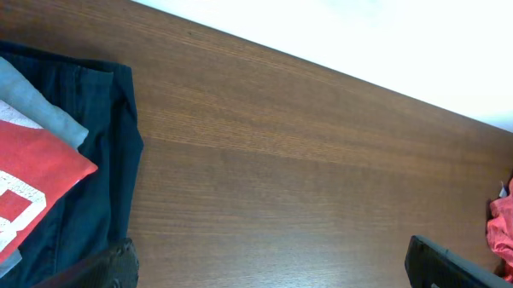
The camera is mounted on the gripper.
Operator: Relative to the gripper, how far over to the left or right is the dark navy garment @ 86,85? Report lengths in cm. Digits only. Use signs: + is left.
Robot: +15.9
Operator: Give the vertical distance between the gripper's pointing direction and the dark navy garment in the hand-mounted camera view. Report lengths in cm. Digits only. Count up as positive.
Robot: +2.2
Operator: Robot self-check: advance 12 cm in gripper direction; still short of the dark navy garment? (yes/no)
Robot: yes
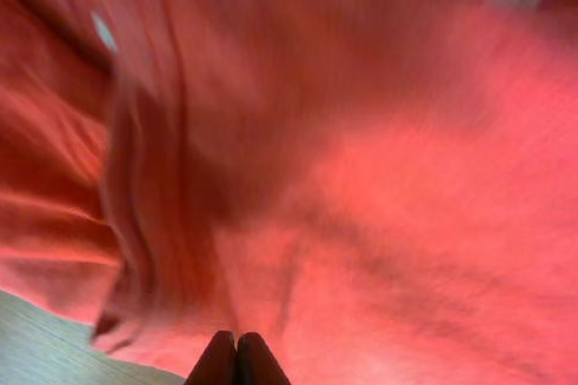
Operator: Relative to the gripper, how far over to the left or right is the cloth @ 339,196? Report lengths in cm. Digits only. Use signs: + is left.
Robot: -3.0
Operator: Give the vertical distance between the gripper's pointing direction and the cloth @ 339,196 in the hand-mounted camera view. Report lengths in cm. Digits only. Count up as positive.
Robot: +2.9
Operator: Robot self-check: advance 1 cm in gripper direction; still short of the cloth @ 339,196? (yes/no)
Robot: yes
